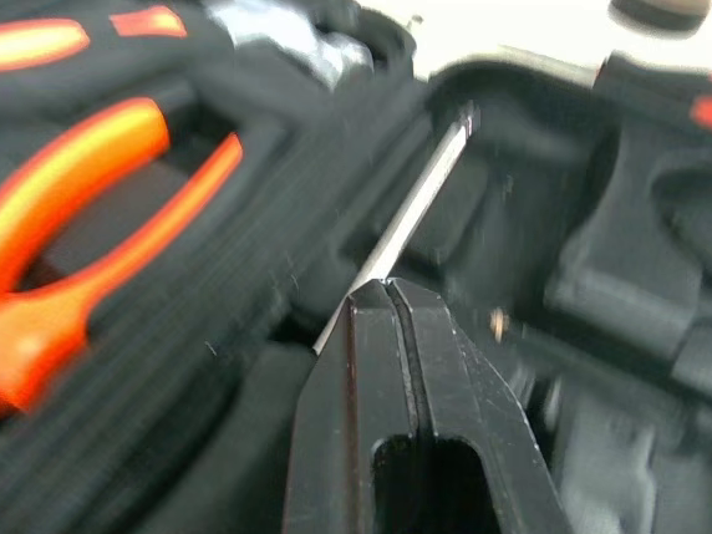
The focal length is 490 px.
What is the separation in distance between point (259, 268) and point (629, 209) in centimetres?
10.5

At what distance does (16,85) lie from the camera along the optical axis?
12.4cm

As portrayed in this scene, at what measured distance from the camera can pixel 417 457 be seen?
57mm

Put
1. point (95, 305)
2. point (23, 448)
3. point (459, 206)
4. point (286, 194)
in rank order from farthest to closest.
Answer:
point (459, 206) > point (286, 194) > point (95, 305) > point (23, 448)

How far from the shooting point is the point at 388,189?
0.444 ft

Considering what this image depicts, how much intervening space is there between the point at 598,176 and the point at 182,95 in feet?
0.422

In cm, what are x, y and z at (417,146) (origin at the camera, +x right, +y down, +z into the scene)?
(1.8, -3.6, 14.6)

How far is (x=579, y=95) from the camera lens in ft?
0.532

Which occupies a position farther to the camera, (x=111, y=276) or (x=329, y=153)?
(x=329, y=153)

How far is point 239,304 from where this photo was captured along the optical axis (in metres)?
0.100

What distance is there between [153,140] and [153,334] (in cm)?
6.7

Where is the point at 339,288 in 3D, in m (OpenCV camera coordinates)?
(-0.004, 0.005, 0.113)

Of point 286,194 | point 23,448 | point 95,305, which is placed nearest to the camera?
point 23,448

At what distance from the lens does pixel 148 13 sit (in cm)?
15.7

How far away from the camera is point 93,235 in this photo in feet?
0.380

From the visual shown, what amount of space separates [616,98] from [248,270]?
0.433 feet

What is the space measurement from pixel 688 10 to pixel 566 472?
266mm

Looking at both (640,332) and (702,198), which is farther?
(702,198)

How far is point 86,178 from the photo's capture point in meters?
0.122

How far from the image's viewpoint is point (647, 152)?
154 mm

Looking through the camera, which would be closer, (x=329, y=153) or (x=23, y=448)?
(x=23, y=448)

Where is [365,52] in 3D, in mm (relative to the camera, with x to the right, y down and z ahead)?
(3, -76, 174)
